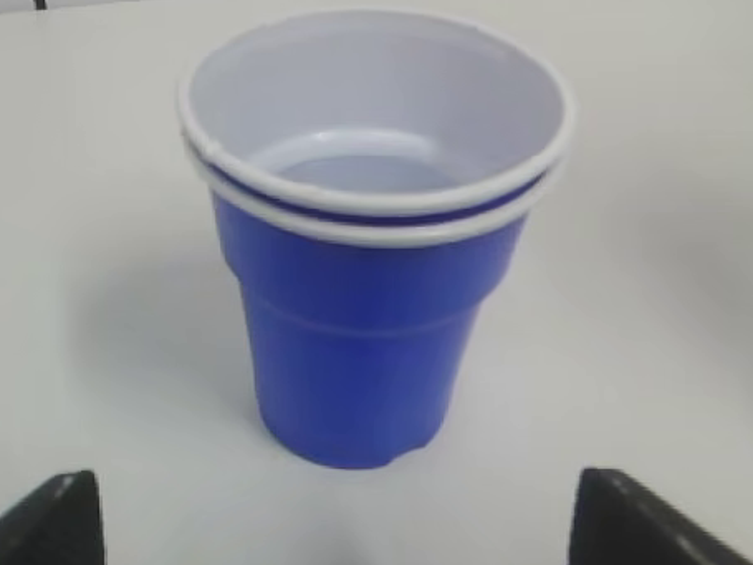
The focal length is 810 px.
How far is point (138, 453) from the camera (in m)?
0.197
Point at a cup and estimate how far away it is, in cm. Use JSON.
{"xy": [376, 149], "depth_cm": 20.0}
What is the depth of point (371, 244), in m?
0.137
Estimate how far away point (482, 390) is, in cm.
21.4
